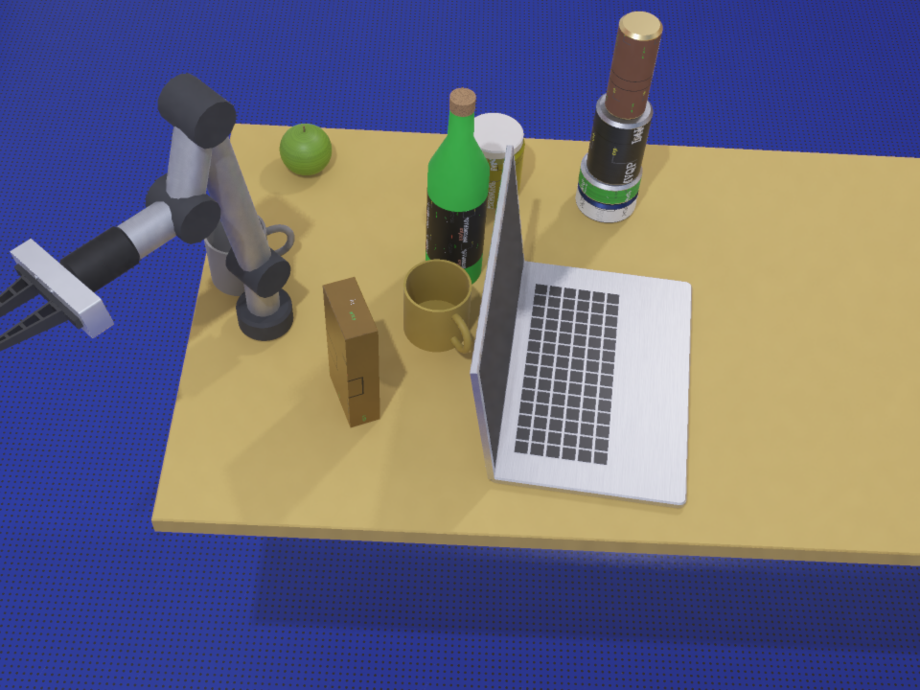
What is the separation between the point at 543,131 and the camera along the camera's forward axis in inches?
112.91

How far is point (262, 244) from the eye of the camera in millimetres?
1408

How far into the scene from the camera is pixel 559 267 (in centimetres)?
161.0

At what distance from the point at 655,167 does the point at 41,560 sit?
4.206 ft

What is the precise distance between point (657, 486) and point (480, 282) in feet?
1.231

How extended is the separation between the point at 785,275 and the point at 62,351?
1479mm

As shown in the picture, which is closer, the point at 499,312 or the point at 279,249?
the point at 499,312

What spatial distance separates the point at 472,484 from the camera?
1419 mm

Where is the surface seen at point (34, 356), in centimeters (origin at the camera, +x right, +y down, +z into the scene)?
(-85.4, 2.2, 241.9)

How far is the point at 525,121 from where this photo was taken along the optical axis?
288.7 centimetres

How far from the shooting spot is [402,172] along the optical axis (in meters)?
1.722

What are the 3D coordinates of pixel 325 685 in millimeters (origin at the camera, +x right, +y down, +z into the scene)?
(-228, 576, 2037)

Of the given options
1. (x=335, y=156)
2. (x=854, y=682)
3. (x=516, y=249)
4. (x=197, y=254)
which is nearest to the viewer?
(x=516, y=249)

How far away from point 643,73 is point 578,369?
374mm

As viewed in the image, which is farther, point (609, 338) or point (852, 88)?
point (852, 88)

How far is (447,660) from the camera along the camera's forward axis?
6.798 ft

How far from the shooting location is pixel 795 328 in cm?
158.0

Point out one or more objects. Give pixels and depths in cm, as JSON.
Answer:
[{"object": "can", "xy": [632, 64], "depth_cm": 146.7}, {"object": "mug", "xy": [437, 294], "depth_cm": 156.9}]
